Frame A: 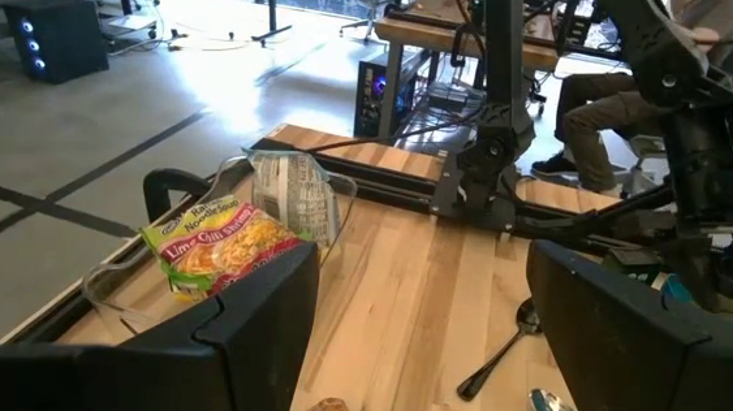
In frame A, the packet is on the left.
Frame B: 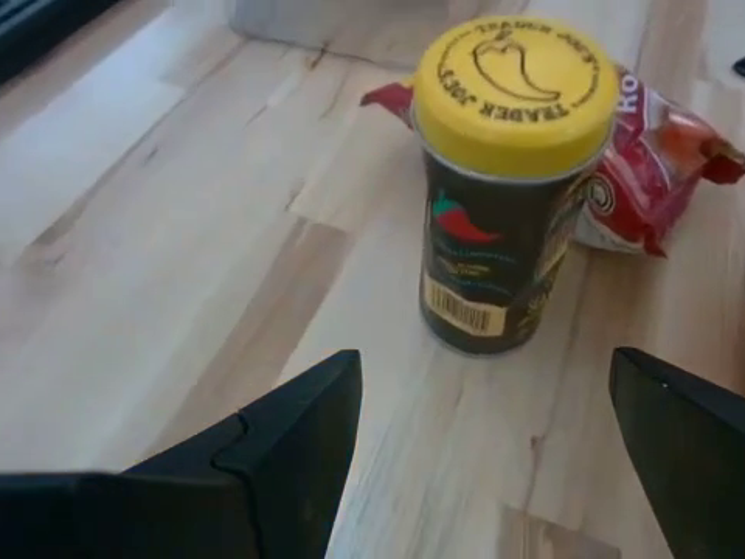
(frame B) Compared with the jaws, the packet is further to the right in the image.
